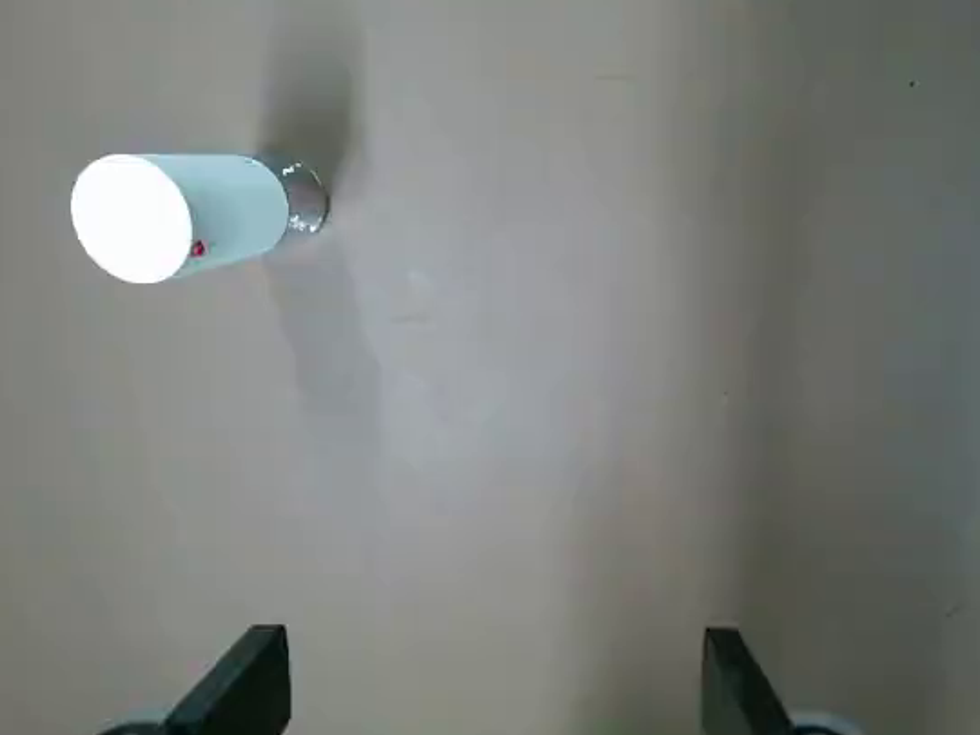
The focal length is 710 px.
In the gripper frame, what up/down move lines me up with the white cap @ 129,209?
122 millimeters up.
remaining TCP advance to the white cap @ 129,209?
186 millimeters.
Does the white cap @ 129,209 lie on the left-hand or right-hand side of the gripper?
Left.
